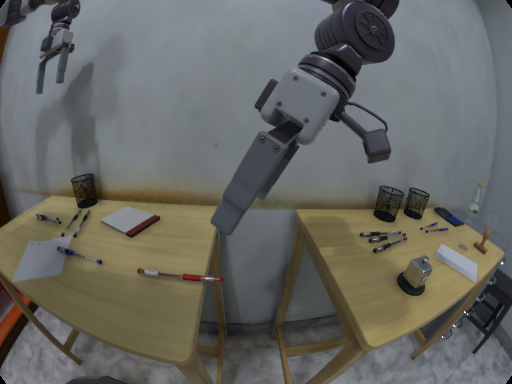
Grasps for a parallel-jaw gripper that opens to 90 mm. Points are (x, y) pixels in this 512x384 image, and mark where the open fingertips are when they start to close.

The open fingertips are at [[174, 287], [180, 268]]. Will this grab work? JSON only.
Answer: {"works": true}

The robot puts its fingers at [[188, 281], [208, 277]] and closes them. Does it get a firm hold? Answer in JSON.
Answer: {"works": false, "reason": "finger_hits_object"}

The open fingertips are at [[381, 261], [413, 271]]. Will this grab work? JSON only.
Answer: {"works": false, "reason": "finger_hits_object"}

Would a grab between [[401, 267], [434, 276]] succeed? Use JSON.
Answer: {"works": true}

